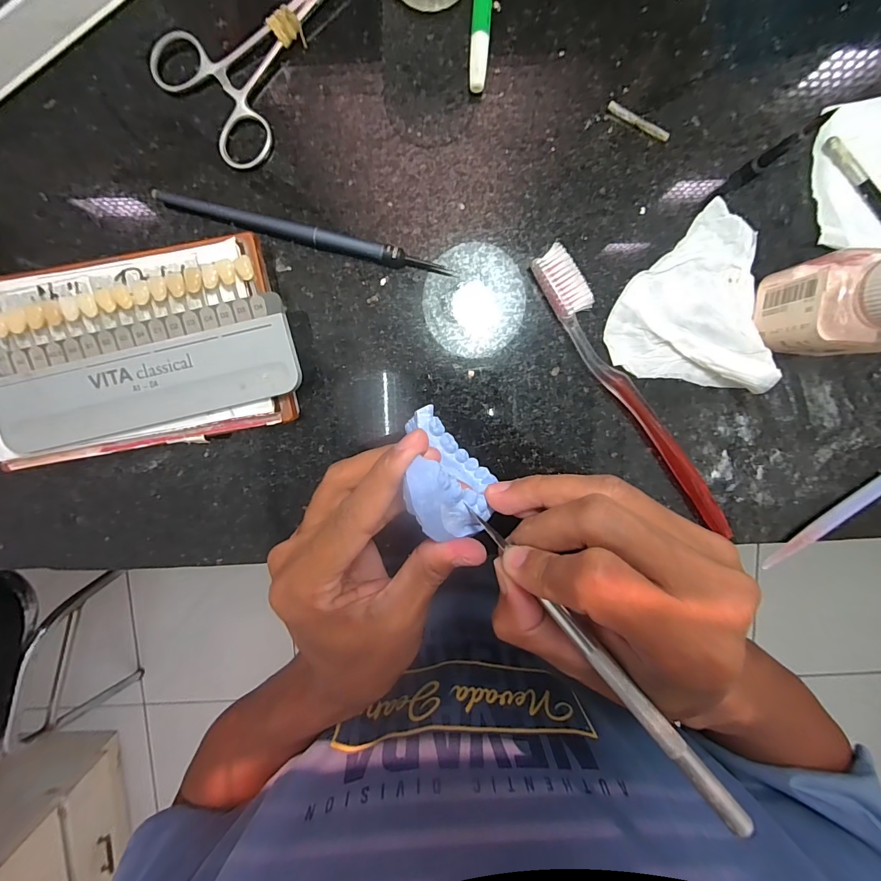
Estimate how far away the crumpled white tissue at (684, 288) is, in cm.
21.4
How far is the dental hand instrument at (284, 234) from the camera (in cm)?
21.4
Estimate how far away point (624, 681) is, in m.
0.151
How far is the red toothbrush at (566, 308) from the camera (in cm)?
22.5
